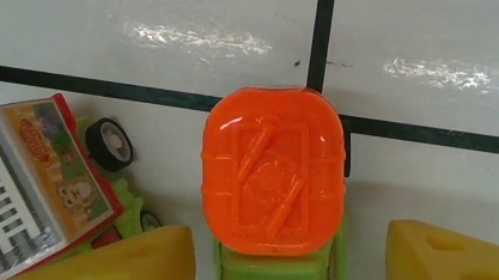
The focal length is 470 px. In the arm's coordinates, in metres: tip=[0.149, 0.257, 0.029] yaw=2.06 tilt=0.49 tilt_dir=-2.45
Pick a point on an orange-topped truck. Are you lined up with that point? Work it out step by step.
Orange-topped truck: pixel (274, 183)
Spot straight below the gripper: (289, 248)
Gap right in the image: about 0.000 m
Gap up in the image: about 0.016 m
Image right, in the arm's axes = (cos(yaw), sin(yaw)) = (cos(2.06), sin(2.06)) = (-0.470, 0.883)
Image up, in the arm's axes = (-sin(yaw), cos(yaw)) = (-0.883, -0.470)
Move = gap right * image right + gap up * image up = 0.000 * (-0.470, 0.883) + 0.016 * (-0.883, -0.470) = (-0.014, -0.008) m
New position = tip + move = (0.149, 0.257) + (-0.014, -0.008) = (0.135, 0.249) m
Length of the move = sqrt((-0.014)^2 + (-0.008)^2) = 0.016 m
Lined up (within 0.02 m)? 0.016 < 0.02, so yes
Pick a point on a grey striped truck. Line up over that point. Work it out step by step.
Grey striped truck: pixel (4, 194)
Spot straight below the gripper: (289, 248)
Gap right in the image: about -0.049 m
Gap up in the image: about 0.015 m
Image right, in the arm's axes = (cos(yaw), sin(yaw)) = (cos(2.06), sin(2.06)) = (-0.470, 0.883)
Image up, in the arm's axes = (-sin(yaw), cos(yaw)) = (-0.883, -0.470)
Move = gap right * image right + gap up * image up = -0.049 * (-0.470, 0.883) + 0.015 * (-0.883, -0.470) = (0.010, -0.050) m
New position = tip + move = (0.149, 0.257) + (0.010, -0.050) = (0.159, 0.207) m
Length of the move = sqrt(0.010^2 + (-0.050)^2) = 0.051 m
Already lined up (within 0.02 m)? 0.051 >= 0.02, so no
